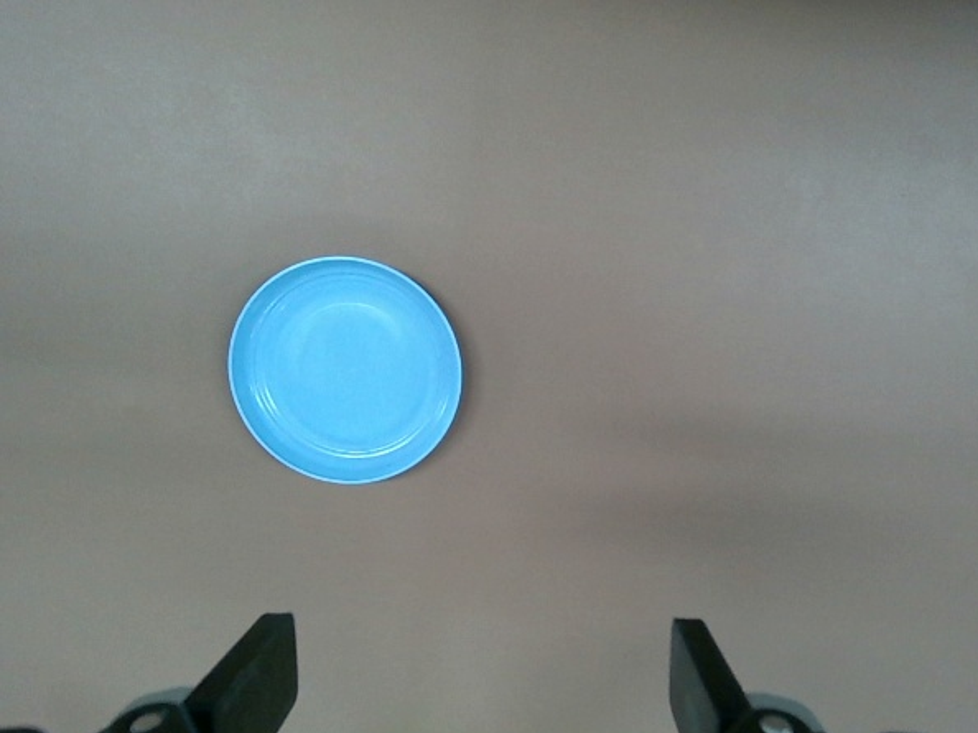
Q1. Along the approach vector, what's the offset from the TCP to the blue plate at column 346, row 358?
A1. 40.5 centimetres from the fingertips.

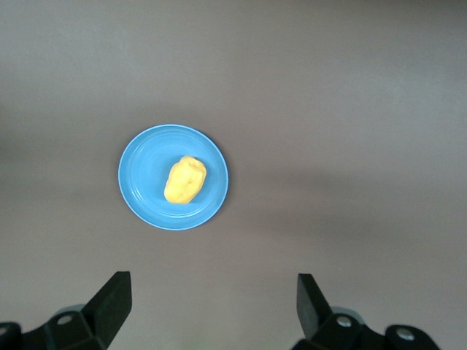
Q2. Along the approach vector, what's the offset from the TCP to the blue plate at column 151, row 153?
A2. 36.3 centimetres from the fingertips.

